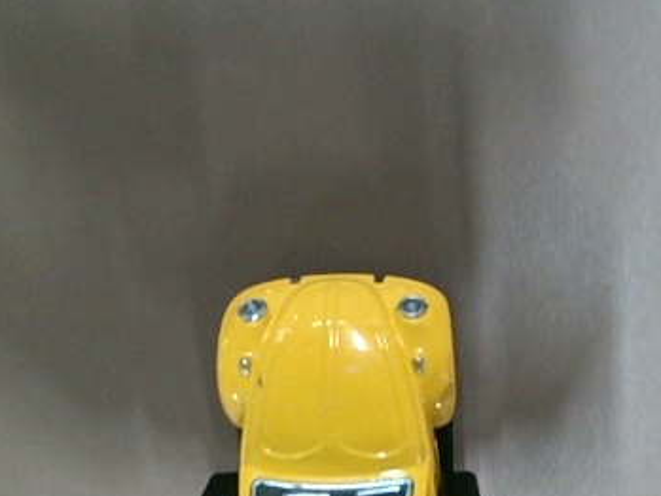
- How far is pixel 603,265 from the yellow beetle car at 330,483? Round it.
- The real-world distance between pixel 603,265 and the yellow beetle car at 330,483 is approximately 3 in.
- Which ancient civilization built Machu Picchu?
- The Inca built Machu Picchu in the 15th century.
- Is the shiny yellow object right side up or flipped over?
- It is right side up, with its top facing the camera.
- For this image, determine the depth of the yellow beetle car at 330,483. Round it.
- From the look of it, the yellow beetle car at 330,483 is 5 in from the camera.
- Compute the depth of pixel 88,493 in camera coordinates. Round it.
- In camera coordinates, pixel 88,493 has a depth of 7 in.
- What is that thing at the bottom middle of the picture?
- It is a toy car with a shiny yellow body.
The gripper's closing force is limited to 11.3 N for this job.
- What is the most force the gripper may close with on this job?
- The gripper may close with at most 11.3 N.
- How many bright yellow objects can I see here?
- There is one bright yellow object.
